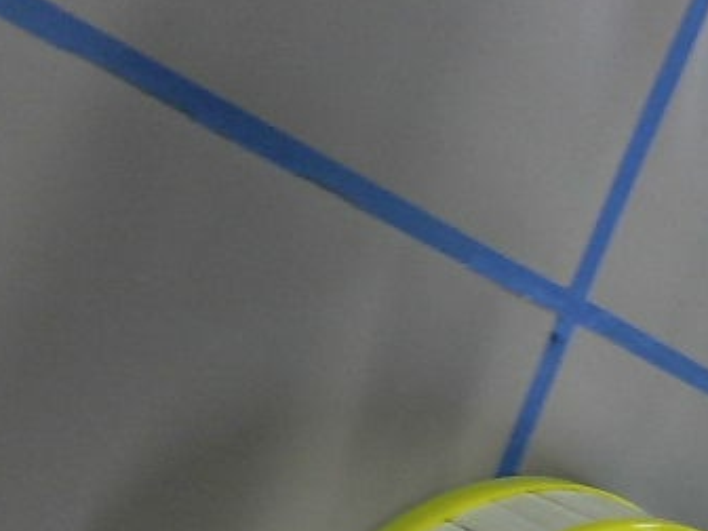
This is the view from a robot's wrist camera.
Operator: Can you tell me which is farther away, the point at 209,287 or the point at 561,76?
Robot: the point at 561,76
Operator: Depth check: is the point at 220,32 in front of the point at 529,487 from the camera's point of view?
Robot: yes
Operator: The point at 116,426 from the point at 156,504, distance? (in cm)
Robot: 2.7 centimeters
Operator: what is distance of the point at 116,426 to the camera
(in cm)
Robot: 28.0 centimeters
